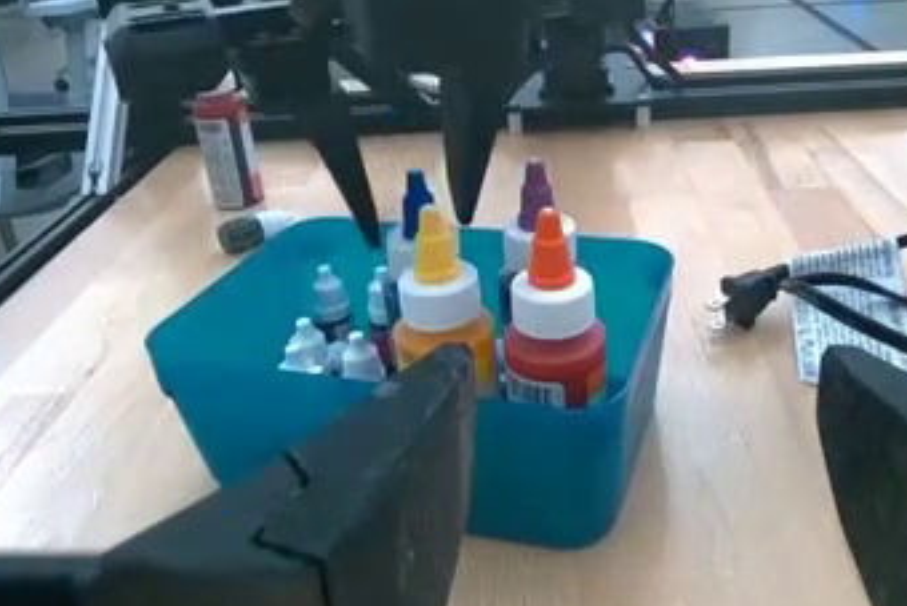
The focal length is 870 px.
**Question:** is a 0.06 meters opening between the fingers wide enough for the red-capped bottle? Answer yes or no.
**Answer:** yes

**Question:** Which direction in the image, down or up, should the red-capped bottle be moved toward the teal tray near (x=553, y=455)?
**Answer:** down

**Question:** Which way, up or down in the image, would the cap near (x=441, y=281) have to slide to end up at the teal tray near (x=553, y=455)?
**Answer:** down

